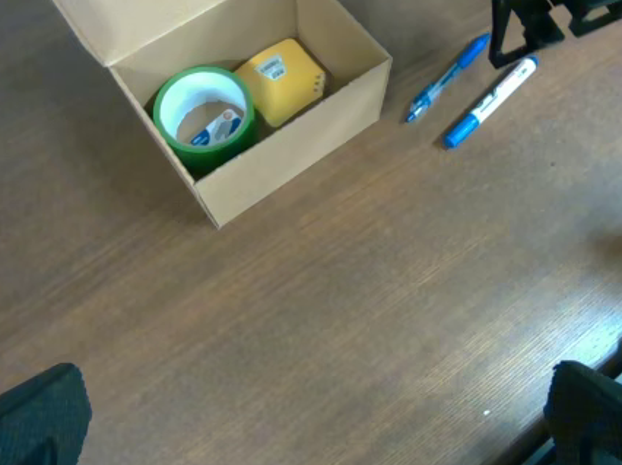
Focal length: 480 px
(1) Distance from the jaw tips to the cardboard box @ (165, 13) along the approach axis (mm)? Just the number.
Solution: 357
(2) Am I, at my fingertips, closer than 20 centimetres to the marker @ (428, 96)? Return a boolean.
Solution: False
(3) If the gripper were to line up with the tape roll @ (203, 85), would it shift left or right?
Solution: left
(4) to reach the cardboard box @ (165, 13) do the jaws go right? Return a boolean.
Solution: False
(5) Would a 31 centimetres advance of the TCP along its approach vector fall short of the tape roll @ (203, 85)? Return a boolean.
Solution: True
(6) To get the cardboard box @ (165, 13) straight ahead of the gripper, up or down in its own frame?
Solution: up
